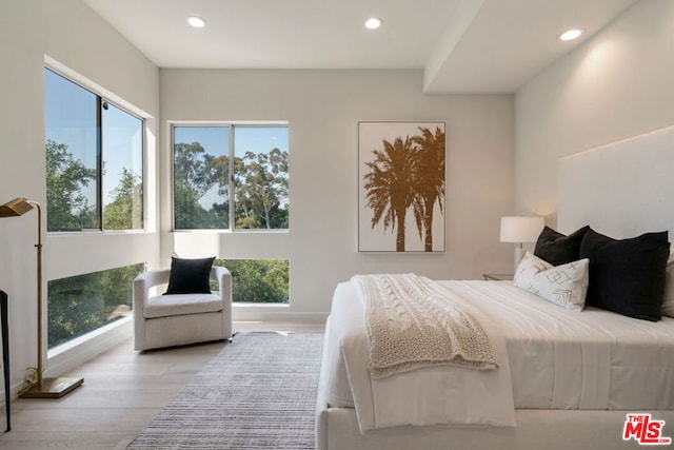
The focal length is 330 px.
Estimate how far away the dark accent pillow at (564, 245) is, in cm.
227.2
